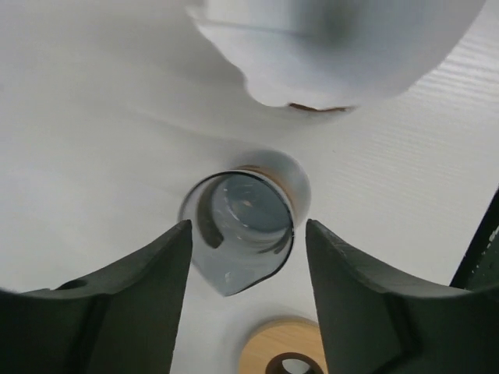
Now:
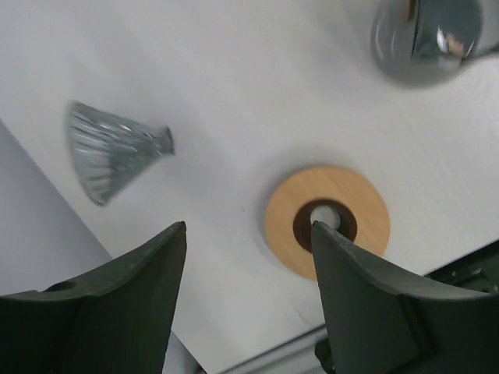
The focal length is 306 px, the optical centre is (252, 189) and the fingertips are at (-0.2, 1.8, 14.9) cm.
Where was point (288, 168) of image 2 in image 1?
[248, 330]
